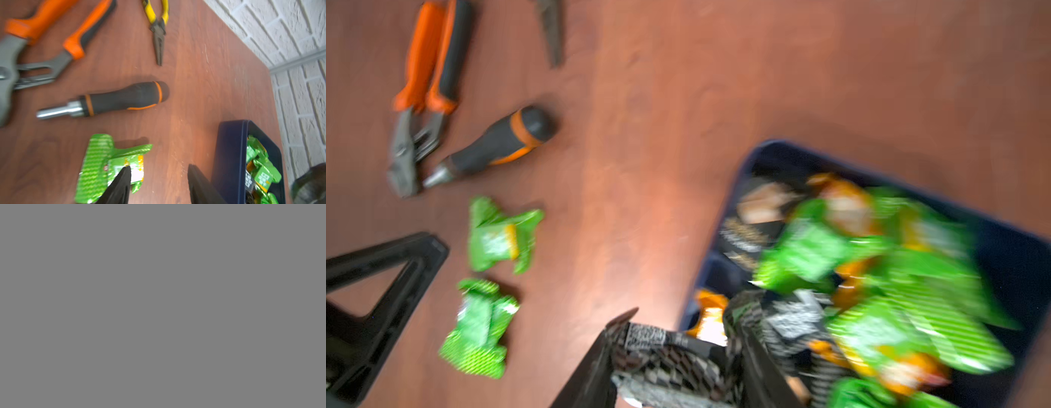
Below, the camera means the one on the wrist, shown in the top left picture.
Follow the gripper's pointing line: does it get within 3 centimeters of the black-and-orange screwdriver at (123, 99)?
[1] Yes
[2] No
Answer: [2] No
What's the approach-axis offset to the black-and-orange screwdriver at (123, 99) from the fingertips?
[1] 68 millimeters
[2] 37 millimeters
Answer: [1] 68 millimeters
